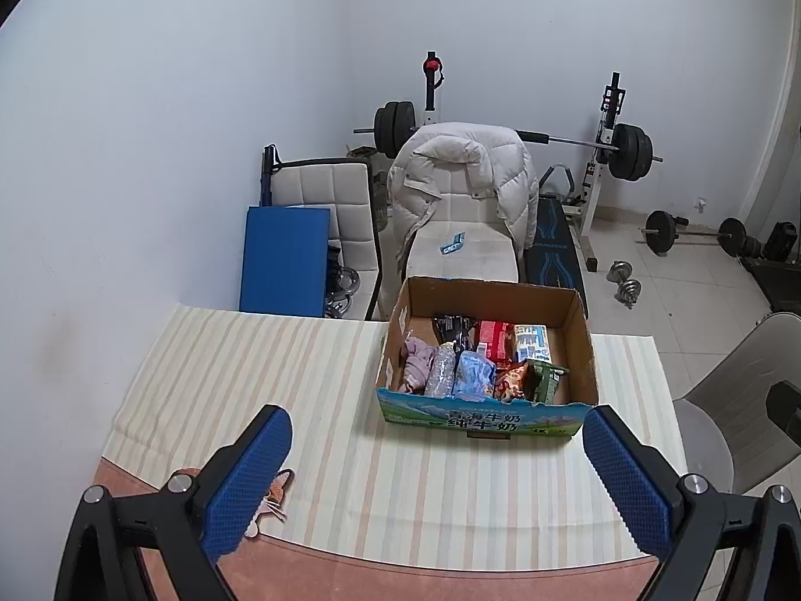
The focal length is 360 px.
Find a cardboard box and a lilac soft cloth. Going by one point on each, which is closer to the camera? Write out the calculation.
Cardboard box: at (425, 297), depth ≈ 69.5 cm
Lilac soft cloth: at (418, 353), depth ≈ 61.8 cm
Compare the depths: 61.8 < 69.5
Answer: lilac soft cloth
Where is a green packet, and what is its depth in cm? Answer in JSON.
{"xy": [544, 376], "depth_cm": 55.4}
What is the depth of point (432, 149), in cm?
128.4
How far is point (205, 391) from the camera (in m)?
0.605
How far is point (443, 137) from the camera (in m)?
1.273
